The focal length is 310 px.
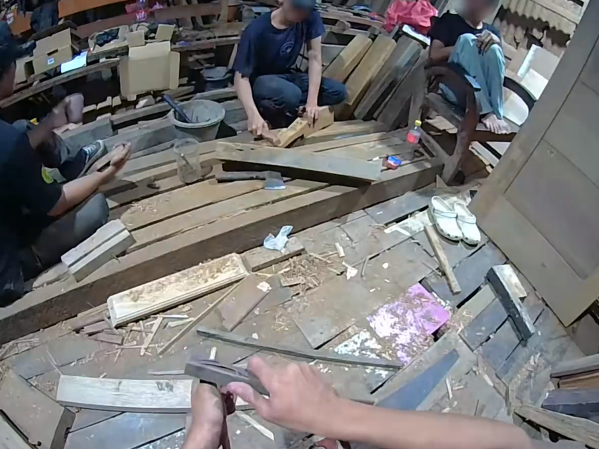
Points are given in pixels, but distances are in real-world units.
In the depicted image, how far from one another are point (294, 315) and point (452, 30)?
66.67 inches

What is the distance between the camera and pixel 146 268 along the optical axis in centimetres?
88.8

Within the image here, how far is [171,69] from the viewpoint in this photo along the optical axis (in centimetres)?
149.4

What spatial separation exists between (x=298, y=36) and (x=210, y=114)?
0.62m

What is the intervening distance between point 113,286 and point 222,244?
40.1 cm

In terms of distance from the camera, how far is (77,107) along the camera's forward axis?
2.936 ft

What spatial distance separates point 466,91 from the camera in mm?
1290

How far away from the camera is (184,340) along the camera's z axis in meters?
0.83

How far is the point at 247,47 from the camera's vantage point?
1.33 metres

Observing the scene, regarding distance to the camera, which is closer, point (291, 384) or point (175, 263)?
point (291, 384)

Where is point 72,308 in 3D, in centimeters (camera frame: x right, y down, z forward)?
(-73.5, 25.6, 78.5)

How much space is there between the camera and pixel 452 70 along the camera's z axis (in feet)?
4.41

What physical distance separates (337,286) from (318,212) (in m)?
0.30

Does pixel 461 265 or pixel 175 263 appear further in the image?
pixel 461 265

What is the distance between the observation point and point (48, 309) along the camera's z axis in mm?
729

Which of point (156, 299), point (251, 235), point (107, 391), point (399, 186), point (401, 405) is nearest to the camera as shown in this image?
point (107, 391)

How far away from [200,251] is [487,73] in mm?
1497

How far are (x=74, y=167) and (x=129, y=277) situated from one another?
72.2cm

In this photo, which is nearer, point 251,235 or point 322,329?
point 322,329

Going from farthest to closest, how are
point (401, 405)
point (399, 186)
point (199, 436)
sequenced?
point (399, 186), point (401, 405), point (199, 436)

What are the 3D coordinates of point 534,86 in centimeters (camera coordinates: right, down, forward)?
(149.2, -92.7, 146.5)

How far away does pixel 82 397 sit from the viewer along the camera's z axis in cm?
61.4

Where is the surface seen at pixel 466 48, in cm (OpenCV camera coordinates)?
(76.6, -84.6, 115.3)
